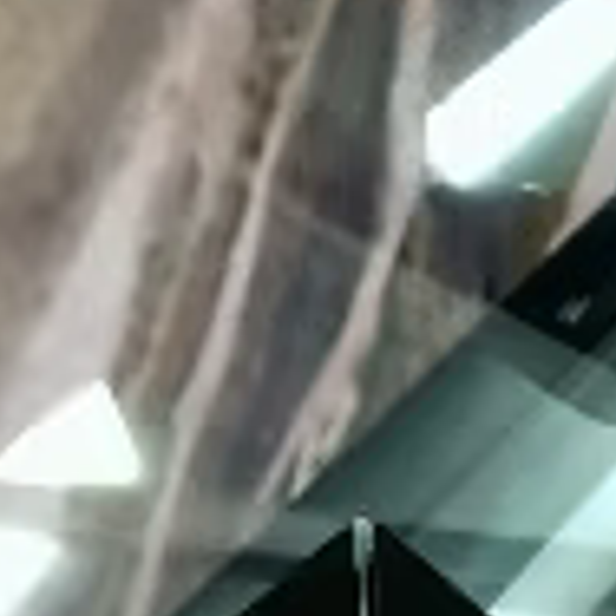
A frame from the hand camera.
Q: Estimate how far from the lens the point at x=36, y=68 is. Give it in m. Number only.
A: 0.258
Q: Could you estimate how far the point at x=36, y=435 is from the camera? Give it in m. Number only.
A: 0.285
Q: What is the depth value of the point at x=370, y=462? Give it in m. Number only.
A: 0.374
Q: Tell me the distance from the camera to the point at x=140, y=442. Give it in m. Number only.
A: 0.307
